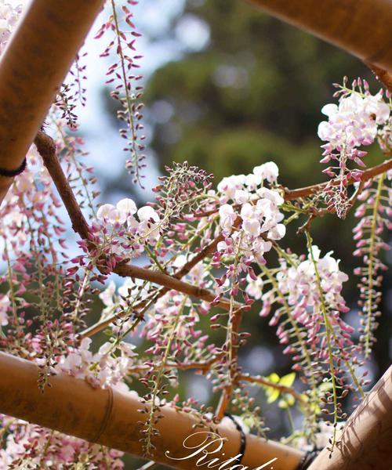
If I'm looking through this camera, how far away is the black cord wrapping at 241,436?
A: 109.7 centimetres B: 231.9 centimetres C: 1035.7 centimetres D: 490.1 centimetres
A
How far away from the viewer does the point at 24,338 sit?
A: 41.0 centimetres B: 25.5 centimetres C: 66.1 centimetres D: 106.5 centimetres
D
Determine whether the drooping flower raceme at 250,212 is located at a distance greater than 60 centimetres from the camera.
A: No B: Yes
B
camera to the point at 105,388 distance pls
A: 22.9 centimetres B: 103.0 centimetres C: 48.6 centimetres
B
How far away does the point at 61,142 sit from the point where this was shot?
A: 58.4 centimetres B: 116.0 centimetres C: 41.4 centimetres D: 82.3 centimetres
B
